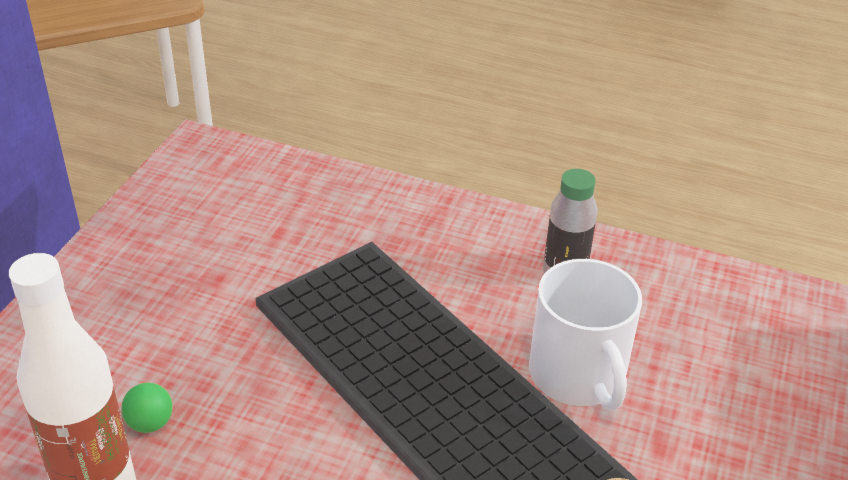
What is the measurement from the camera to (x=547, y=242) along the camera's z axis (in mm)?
1011

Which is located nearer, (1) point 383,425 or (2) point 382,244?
(1) point 383,425

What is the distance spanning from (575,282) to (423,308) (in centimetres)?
13.8

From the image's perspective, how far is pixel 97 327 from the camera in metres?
0.966

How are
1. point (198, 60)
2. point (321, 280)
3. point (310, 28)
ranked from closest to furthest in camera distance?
point (321, 280)
point (198, 60)
point (310, 28)

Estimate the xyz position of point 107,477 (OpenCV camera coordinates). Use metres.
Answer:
(-0.229, 0.172, 0.789)

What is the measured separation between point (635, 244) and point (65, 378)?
57.2cm

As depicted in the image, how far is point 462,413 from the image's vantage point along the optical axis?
2.903 ft

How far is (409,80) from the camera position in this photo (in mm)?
2707

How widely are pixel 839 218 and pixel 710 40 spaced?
742mm

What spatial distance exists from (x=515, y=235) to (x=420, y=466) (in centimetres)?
30.7

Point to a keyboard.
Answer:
[427, 377]

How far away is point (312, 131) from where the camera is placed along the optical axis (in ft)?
8.313

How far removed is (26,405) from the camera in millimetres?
739

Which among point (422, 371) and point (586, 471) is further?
point (422, 371)

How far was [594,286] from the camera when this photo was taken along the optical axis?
0.930 meters

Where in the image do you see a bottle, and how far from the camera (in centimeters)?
[571, 219], 97.2 centimeters

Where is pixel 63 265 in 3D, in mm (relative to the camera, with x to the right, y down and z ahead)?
(-339, 24, 1026)

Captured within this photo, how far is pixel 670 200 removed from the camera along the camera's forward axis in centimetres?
237.5
